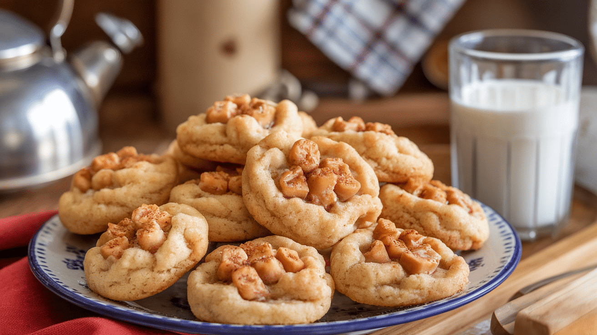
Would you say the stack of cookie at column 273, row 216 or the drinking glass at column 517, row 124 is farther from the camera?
the drinking glass

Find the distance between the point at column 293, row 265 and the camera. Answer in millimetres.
roughly 389 millimetres

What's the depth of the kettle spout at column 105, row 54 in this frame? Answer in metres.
roughly 0.671 metres

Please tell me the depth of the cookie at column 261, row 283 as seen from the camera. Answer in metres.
roughly 0.383 metres

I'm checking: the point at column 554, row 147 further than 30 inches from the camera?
no

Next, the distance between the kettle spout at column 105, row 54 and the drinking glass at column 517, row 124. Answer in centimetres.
roughly 32.4 centimetres

